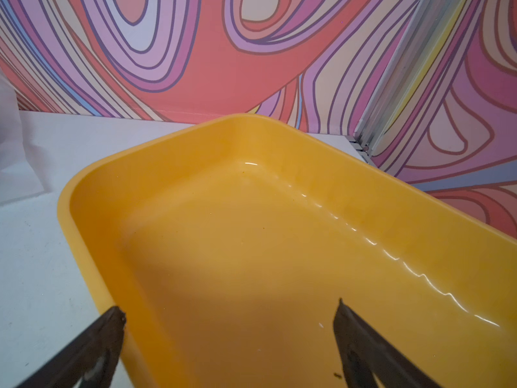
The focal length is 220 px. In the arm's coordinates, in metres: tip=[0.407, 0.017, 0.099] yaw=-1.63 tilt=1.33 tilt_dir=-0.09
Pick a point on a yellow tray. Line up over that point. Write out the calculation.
Yellow tray: pixel (229, 225)
Where the gripper would land: (217, 372)
Error right in the image ≈ 0.005 m
Error up in the image ≈ 0.120 m
Image right, in the arm's axes = (cos(yaw), sin(yaw)) = (cos(-1.63), sin(-1.63)) = (-0.059, -0.998)
Image up, in the arm's axes = (-sin(yaw), cos(yaw)) = (0.998, -0.059)
Move = error right × image right + error up × image up = 0.005 × (-0.059, -0.998) + 0.120 × (0.998, -0.059) = (0.119, -0.012) m
Goal = tip + move = (0.407, 0.017) + (0.119, -0.012) = (0.526, 0.005) m
Length of the move = √(0.119² + (-0.012)²) = 0.120 m
Lined up before moving (within 0.02 m)? 0.120 ≥ 0.02, so no
